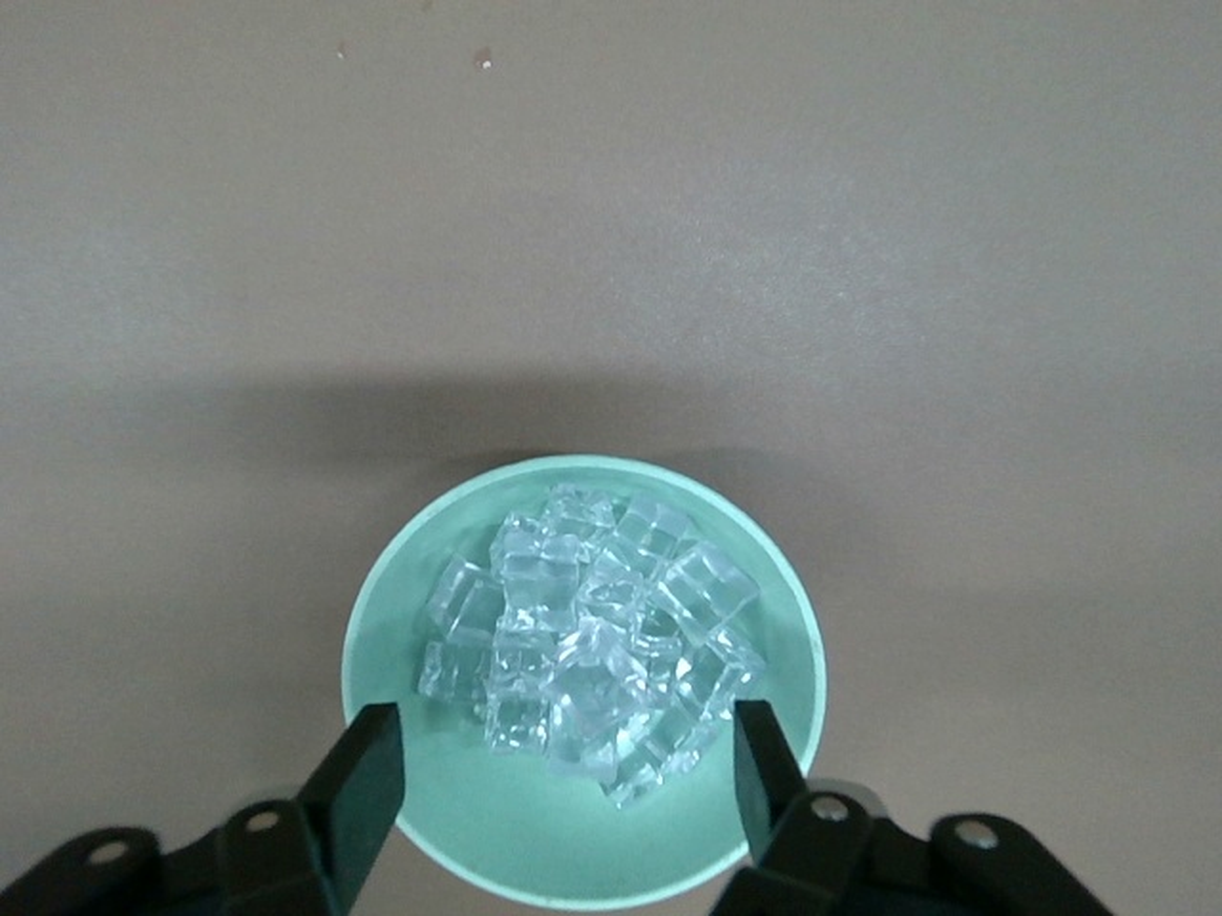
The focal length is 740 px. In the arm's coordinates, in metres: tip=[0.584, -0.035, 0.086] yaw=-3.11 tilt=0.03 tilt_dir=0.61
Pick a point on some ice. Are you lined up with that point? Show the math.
Ice: pixel (587, 638)
Going straight down, the gripper lands at: (586, 615)
Offset right in the image ≈ 0.000 m
Offset up in the image ≈ -0.008 m
Image right, in the arm's axes = (cos(yaw), sin(yaw)) = (cos(-3.11), sin(-3.11)) = (-1.000, -0.032)
Image up, in the arm's axes = (-sin(yaw), cos(yaw)) = (0.032, -1.000)
Move = offset right * image right + offset up * image up = 0.000 * (-1.000, -0.032) + (-0.008) * (0.032, -1.000) = (0.000, 0.008) m
New position = tip + move = (0.584, -0.035) + (0.000, 0.008) = (0.584, -0.027) m
Length of the move = sqrt(0.000^2 + 0.008^2) = 0.008 m
Lined up (within 0.02 m)? 0.008 < 0.02, so yes
